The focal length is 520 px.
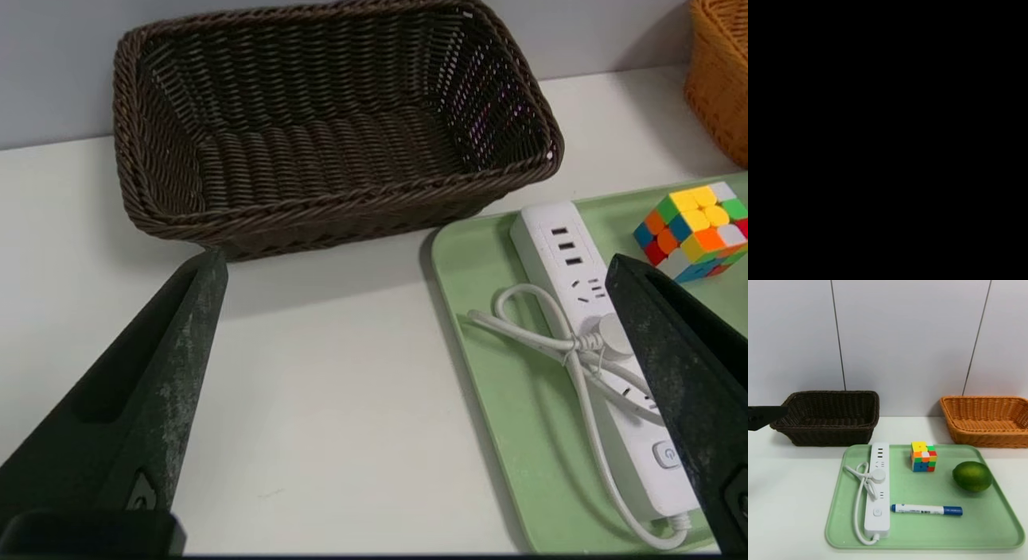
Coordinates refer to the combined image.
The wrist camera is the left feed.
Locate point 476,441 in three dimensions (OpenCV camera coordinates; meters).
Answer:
(0.070, 0.110, 0.349)

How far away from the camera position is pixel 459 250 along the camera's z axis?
1.395 feet

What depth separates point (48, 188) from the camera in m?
0.441

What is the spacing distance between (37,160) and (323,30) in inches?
11.04

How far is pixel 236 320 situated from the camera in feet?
1.267

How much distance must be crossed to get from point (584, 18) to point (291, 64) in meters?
0.282

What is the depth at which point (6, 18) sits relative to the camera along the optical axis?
36.5 centimetres

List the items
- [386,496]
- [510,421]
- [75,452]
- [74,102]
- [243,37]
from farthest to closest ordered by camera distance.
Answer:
[74,102]
[243,37]
[510,421]
[386,496]
[75,452]

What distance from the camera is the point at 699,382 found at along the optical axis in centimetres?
8.6

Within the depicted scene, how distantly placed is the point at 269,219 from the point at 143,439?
24.3 cm

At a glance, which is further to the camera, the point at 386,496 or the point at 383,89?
the point at 383,89

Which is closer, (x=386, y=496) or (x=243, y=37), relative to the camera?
(x=386, y=496)

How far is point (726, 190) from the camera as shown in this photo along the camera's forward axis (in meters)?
0.397

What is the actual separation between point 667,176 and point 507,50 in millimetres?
211

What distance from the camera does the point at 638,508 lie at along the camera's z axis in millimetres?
315

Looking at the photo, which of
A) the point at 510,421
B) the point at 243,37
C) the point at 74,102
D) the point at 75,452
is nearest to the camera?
the point at 75,452

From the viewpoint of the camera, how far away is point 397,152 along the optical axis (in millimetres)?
462

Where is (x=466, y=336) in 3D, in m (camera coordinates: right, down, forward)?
(0.069, 0.043, 0.385)

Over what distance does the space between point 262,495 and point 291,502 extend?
0.062 feet

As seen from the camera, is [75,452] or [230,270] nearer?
[75,452]

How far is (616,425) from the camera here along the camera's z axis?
327 millimetres

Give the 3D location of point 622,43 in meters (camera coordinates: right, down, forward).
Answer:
(0.255, -0.242, 0.520)

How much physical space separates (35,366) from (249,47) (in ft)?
0.947
